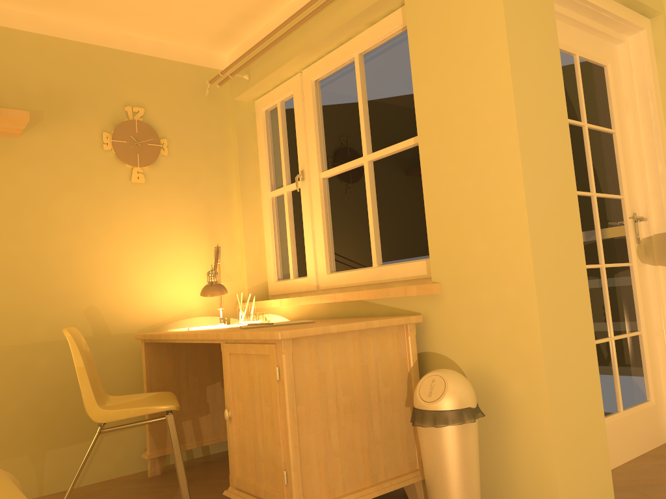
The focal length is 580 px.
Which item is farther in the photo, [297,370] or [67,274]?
[67,274]

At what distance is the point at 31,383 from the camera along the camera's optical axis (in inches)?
109

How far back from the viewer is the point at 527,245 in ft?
6.42

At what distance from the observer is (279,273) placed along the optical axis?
11.4ft

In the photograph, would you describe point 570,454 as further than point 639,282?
No

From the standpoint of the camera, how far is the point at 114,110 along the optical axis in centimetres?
317

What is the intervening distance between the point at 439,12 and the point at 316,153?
1.08 m

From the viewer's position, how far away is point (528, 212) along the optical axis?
1962mm

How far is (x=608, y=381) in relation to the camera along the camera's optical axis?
254 centimetres

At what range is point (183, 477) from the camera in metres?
2.27

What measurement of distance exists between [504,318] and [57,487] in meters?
2.25

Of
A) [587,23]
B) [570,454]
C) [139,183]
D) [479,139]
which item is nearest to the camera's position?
[570,454]

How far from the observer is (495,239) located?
2.06 meters

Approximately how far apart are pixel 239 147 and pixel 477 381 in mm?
2128

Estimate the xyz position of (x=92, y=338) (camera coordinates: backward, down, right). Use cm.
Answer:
(-295, 45, -123)

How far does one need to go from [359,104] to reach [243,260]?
1.22 metres

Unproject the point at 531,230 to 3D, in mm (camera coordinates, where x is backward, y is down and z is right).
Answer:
(-1962, -65, 676)

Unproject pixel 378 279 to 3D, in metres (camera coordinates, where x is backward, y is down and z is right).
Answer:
(-2.74, 0.14, 0.21)

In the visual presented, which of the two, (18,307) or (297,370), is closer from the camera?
(297,370)

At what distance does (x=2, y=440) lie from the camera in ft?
8.73

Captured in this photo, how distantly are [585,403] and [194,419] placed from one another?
6.41 ft

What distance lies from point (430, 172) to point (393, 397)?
0.90 metres

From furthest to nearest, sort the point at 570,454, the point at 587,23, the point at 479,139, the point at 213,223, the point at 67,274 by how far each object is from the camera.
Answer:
the point at 213,223 → the point at 67,274 → the point at 587,23 → the point at 479,139 → the point at 570,454
